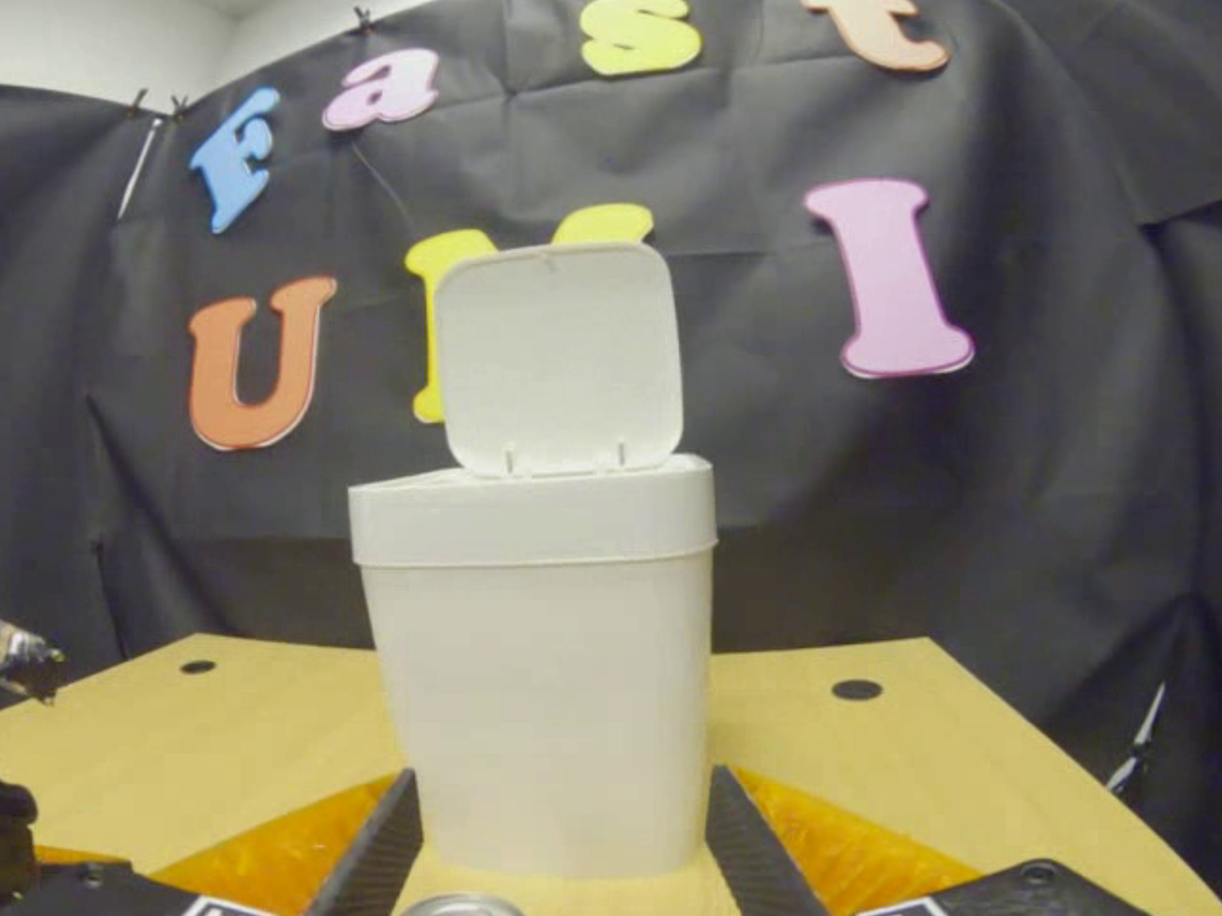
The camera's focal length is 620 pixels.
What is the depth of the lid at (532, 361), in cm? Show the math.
Actual size ≈ 18.4 cm
Edges: (438, 367), (677, 352)
Size in pixels = √((677 − 438)² + (367 − 352)²) = 239 px
Distance = focal length × actual size ÷ size in pixels = 620 × 18.4 ÷ 239 = 47.7 cm
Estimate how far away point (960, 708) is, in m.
0.48
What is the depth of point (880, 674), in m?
0.60
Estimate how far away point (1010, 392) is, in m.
0.58
